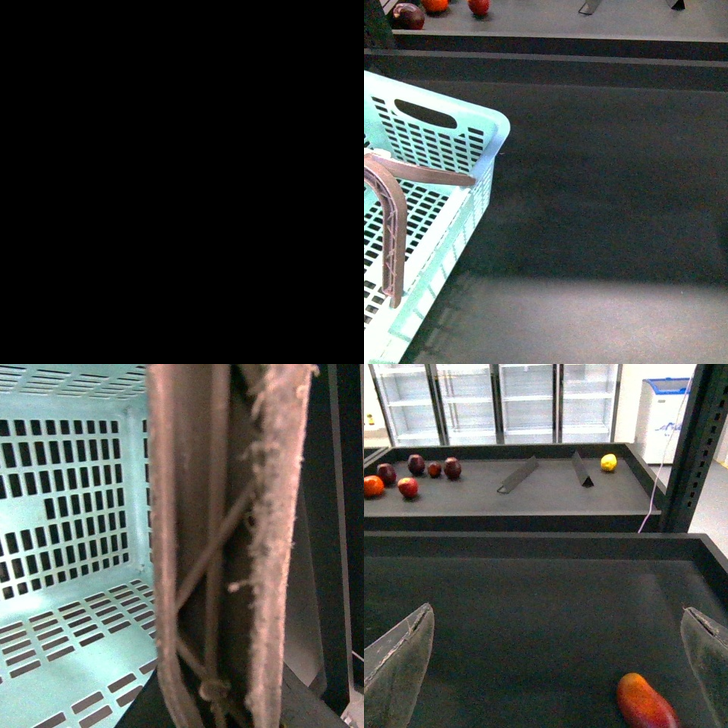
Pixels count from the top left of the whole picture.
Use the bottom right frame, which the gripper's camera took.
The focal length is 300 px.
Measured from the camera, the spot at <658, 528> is 0.87 m away.
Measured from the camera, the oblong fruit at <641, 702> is 0.44 m away.
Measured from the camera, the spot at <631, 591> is 0.71 m away.
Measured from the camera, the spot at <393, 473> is 1.27 m away.
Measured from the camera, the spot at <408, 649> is 0.08 m away.
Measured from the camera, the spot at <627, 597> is 0.69 m away.
